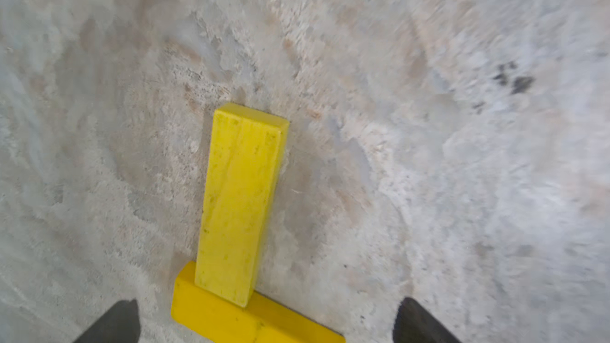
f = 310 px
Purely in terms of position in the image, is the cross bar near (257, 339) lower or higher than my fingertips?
Lower
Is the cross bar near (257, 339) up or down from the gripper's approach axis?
down
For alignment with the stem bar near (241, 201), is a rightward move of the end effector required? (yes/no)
No
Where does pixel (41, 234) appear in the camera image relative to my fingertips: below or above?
Above
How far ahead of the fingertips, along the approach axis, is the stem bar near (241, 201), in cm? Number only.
3.7
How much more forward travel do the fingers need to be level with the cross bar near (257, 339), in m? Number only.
0.026
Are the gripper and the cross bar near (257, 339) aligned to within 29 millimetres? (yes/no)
No
